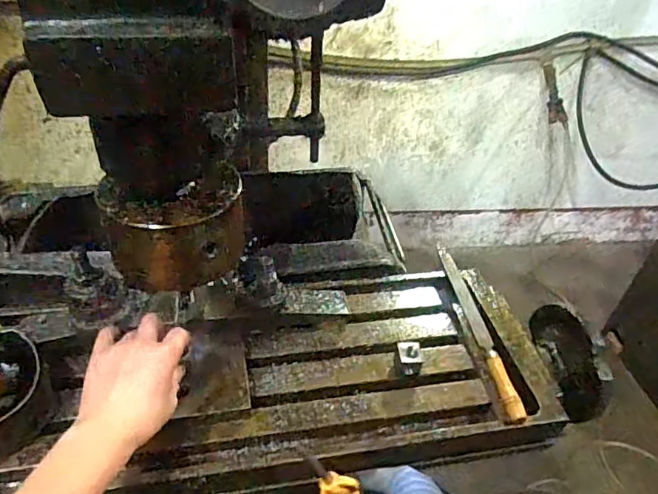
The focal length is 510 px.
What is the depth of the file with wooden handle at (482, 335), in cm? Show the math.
Opposite edges: (438, 243), (518, 424)
Actual span ≈ 25.7 cm
Span in pixels = √((518 − 438)² + (424 − 243)²) = 198 px
Distance from the camera = focal length × actual span ÷ span in pixels = 510 × 25.7 ÷ 198 = 66.2 cm
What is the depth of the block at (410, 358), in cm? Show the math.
Opposite edges: (409, 341), (409, 376)
Actual span ≈ 4.0 cm
Span in pixels = 376 − 341 = 35 px
Distance from the camera = focal length × actual span ÷ span in pixels = 510 × 4.0 ÷ 35 = 58.3 cm
